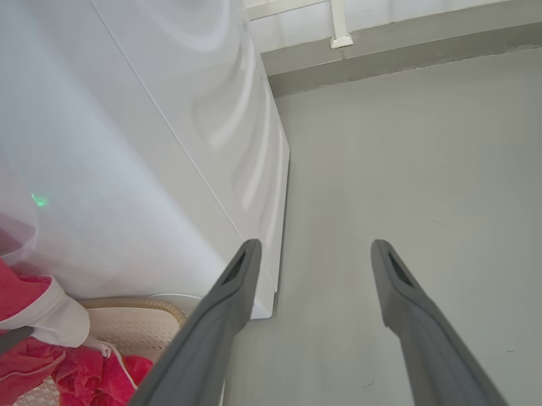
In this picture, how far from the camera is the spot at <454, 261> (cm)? Around 41.3 centimetres.
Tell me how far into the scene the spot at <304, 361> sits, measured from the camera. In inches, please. The spot at <304, 361> sits about 15.1 inches away.
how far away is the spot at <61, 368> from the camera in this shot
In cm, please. About 37.1 centimetres from the camera.
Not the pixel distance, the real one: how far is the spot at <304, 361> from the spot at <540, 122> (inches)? Close to 28.7 inches.
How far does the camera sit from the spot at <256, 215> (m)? Around 0.430 metres.
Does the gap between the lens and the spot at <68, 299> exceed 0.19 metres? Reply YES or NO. YES
